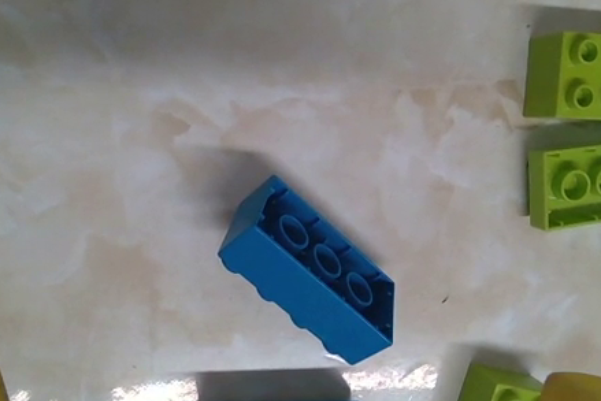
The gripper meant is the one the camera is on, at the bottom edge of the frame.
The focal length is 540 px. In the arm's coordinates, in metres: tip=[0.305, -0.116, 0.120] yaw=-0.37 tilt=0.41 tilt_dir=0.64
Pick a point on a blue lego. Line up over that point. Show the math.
Blue lego: pixel (300, 263)
Spot straight below the gripper: (205, 259)
Gap right in the image ≈ 0.027 m
Gap up in the image ≈ 0.006 m
Image right, in the arm's axes = (cos(yaw), sin(yaw)) = (cos(-0.37), sin(-0.37)) = (0.932, -0.362)
Image up, in the arm's axes = (-sin(yaw), cos(yaw)) = (0.362, 0.932)
Move = gap right × image right + gap up × image up = 0.027 × (0.932, -0.362) + 0.006 × (0.362, 0.932) = (0.027, -0.004) m
Goal = tip + move = (0.305, -0.116) + (0.027, -0.004) = (0.332, -0.120) m
Length of the move = √(0.027² + (-0.004)²) = 0.027 m
Lined up before the move (within 0.02 m)? 0.027 ≥ 0.02, so no
